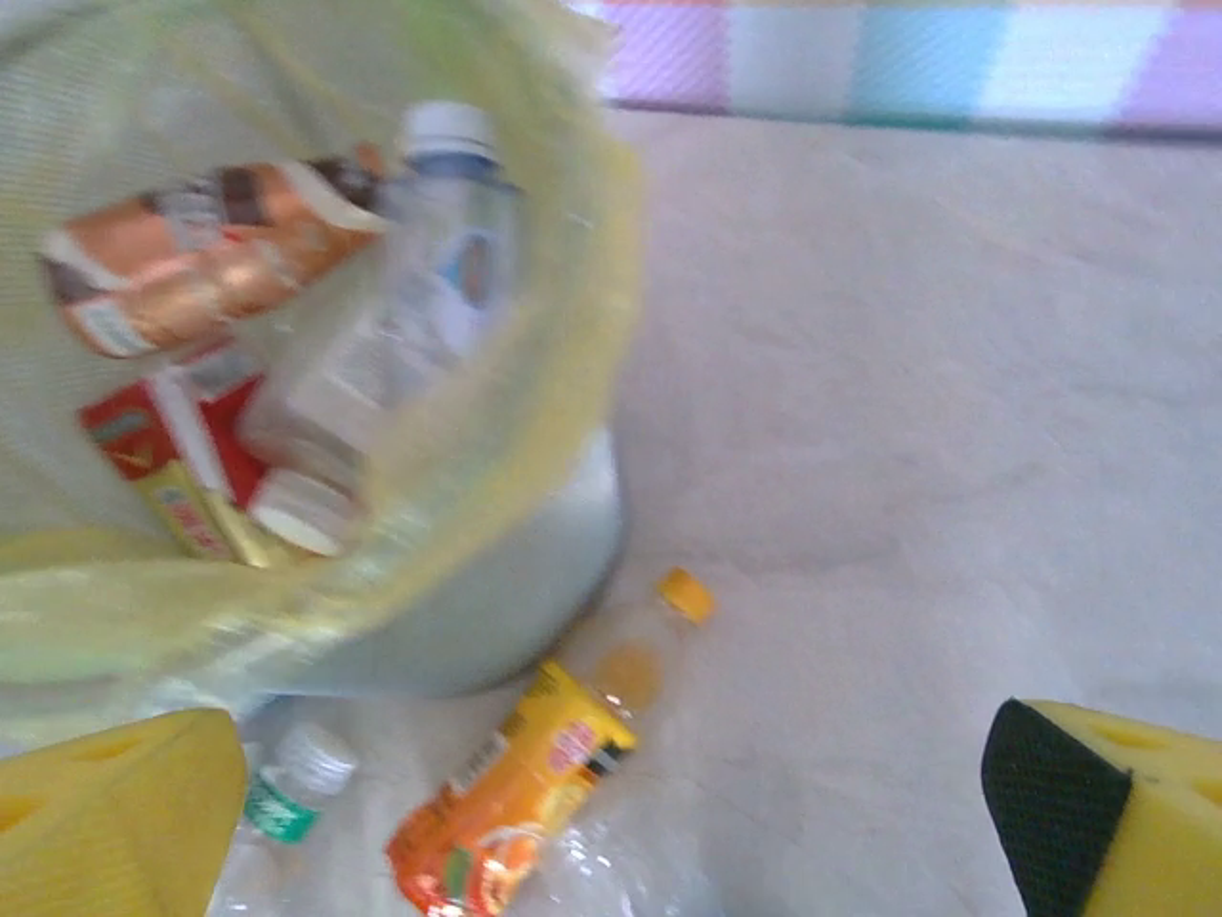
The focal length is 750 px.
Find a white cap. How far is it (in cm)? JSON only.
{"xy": [302, 511], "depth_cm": 30.5}
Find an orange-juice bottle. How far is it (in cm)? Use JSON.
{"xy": [464, 851], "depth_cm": 34.4}
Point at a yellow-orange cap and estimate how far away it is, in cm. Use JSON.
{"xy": [684, 593], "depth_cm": 39.0}
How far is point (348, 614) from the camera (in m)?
0.169
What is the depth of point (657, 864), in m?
0.385
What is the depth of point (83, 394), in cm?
32.2
